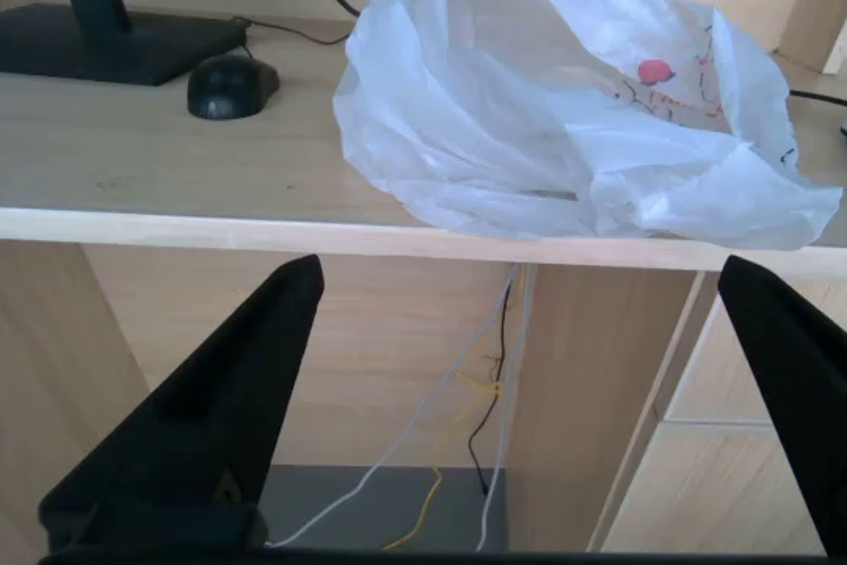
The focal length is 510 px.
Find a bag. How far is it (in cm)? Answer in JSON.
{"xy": [545, 116], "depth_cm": 18.8}
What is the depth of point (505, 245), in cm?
26.7
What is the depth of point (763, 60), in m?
0.338
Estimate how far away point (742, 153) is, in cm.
18.6
